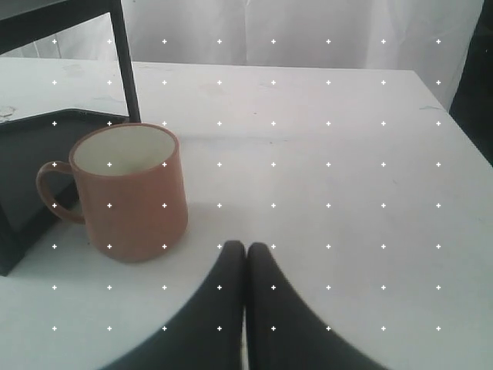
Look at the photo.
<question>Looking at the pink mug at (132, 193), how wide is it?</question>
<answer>About 0.113 meters.</answer>
